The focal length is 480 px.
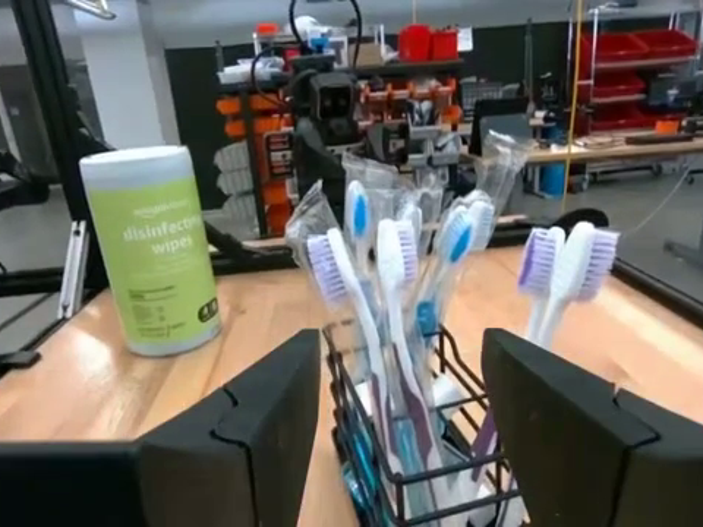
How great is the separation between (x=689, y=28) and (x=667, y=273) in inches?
134.63

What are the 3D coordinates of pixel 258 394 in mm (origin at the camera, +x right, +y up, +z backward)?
(-14, -20, -71)

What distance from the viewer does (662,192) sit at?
4281 millimetres

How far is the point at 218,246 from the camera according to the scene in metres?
0.729

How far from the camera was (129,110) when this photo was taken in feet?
15.401

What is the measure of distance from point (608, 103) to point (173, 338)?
4897 millimetres

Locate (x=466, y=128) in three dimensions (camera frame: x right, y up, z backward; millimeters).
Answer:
(579, 682, -2382)

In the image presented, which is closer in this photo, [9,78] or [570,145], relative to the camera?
[570,145]

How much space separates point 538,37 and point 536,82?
18.30 inches

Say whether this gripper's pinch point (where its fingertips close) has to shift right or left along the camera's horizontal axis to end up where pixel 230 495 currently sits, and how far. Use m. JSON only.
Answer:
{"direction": "left", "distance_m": 0.024}

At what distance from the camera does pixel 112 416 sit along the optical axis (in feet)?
1.355

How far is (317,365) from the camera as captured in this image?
0.094 meters

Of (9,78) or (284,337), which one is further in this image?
(9,78)

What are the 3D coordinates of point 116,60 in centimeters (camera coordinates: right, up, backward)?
(-226.8, 195.6, -455.6)

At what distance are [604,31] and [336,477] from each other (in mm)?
5356

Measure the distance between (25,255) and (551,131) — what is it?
4.203 meters

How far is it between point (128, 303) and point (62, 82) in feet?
1.196

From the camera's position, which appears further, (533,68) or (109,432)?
(533,68)

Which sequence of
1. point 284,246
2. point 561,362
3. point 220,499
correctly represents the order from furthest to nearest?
point 284,246 > point 561,362 > point 220,499

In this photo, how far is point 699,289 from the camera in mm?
2422

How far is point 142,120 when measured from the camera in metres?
4.739

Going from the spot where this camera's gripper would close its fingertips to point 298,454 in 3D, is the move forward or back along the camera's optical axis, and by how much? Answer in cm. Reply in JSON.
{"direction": "back", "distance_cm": 2.7}

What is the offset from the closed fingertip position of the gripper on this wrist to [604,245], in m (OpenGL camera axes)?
(0.085, 0.026, -0.069)

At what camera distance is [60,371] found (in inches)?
19.51

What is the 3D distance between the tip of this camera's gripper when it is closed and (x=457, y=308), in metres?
0.472

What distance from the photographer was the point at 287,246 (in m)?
0.781

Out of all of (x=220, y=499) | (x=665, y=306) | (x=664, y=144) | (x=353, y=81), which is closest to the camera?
(x=220, y=499)
